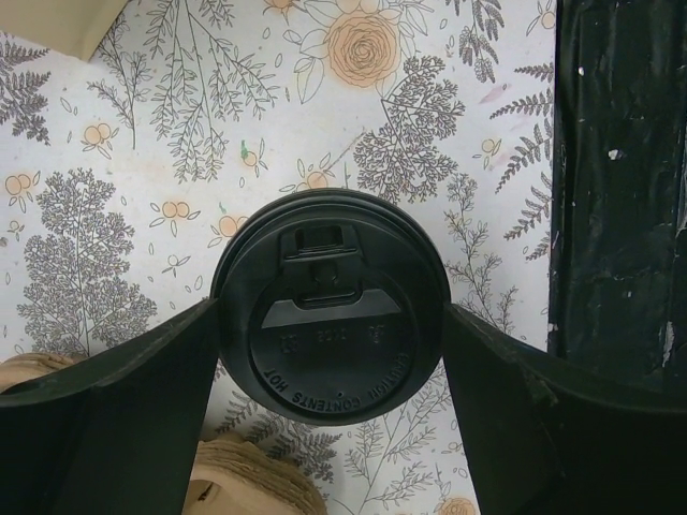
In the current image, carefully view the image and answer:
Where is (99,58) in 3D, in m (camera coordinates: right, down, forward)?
(-0.134, -0.115, 0.237)

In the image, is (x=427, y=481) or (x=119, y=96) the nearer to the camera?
(x=119, y=96)

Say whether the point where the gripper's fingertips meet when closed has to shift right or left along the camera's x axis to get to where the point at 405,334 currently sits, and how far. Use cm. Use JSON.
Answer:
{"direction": "right", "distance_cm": 2.6}

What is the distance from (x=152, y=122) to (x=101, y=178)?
0.05 metres

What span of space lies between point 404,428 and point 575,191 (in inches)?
7.41

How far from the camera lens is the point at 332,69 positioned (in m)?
0.24

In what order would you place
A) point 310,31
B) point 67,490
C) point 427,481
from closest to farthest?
1. point 67,490
2. point 310,31
3. point 427,481

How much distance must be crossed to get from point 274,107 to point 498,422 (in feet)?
0.67

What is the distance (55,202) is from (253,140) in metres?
0.13

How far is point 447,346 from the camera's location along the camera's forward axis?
14.1 centimetres

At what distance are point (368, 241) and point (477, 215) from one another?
0.460ft

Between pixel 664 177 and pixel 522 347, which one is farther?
pixel 664 177

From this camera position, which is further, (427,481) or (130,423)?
(427,481)

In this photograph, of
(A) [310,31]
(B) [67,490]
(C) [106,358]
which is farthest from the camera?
(A) [310,31]

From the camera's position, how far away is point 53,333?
274 millimetres

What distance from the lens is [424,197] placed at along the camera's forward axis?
0.25 metres

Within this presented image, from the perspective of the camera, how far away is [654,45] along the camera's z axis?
0.771 ft

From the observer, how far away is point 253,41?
234 mm

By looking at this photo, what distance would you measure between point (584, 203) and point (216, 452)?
0.859 feet

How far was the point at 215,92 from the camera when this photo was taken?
0.24 metres

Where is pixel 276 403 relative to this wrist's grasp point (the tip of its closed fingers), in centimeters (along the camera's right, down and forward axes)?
(-2.0, 3.4, 0.4)

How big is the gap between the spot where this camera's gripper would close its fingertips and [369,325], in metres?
0.01

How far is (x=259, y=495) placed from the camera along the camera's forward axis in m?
0.22

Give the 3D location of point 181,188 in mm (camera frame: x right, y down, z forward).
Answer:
(-92, -44, 252)

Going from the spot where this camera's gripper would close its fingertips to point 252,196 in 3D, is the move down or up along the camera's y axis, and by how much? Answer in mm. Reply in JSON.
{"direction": "up", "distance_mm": 57}

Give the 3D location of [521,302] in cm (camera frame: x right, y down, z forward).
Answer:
(11.8, 2.6, 26.6)

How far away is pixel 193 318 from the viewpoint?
123 millimetres
